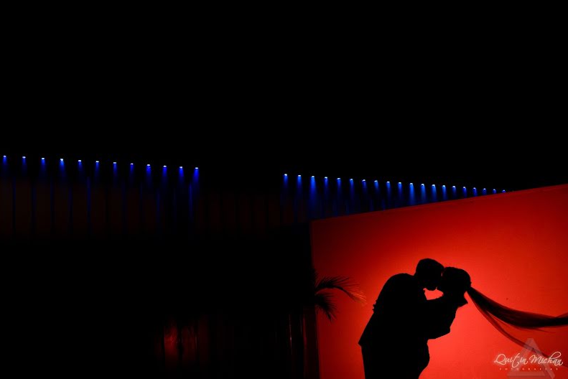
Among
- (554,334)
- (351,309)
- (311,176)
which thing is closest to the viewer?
(554,334)

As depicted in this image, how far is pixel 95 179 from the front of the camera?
9.55 metres

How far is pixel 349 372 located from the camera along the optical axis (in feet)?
29.9

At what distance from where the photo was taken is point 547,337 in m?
7.61

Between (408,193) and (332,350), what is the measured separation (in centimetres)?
404

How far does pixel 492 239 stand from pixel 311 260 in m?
2.85

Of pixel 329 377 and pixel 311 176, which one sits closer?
pixel 329 377

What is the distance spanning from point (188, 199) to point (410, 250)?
3.77 metres

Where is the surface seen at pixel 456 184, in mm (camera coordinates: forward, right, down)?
(12349, 3432, -108)

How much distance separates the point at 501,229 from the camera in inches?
316

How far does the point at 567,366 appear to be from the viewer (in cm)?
747

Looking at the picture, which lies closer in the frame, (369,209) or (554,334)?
(554,334)

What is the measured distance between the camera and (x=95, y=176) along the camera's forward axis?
955cm

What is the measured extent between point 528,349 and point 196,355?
191 inches

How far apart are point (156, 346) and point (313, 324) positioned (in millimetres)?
2426

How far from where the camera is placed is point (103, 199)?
376 inches

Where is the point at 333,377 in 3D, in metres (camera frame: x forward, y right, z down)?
(9.27, 0.74, 2.81)

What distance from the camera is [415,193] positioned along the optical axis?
12.2 metres

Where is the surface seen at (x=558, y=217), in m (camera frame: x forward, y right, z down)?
(7.67, 3.38, 0.34)

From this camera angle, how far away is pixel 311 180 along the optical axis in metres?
11.3

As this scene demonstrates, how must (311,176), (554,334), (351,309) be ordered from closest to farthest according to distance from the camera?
(554,334)
(351,309)
(311,176)

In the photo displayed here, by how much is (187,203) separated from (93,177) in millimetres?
1574

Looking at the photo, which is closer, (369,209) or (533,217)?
(533,217)
